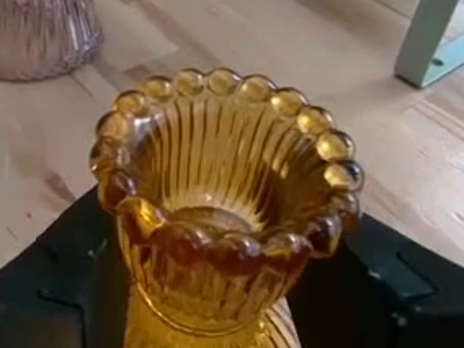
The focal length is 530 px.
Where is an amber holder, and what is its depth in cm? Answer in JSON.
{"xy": [224, 208], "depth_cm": 10.4}
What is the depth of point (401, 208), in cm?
19.0
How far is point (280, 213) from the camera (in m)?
0.096
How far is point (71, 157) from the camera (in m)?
0.198
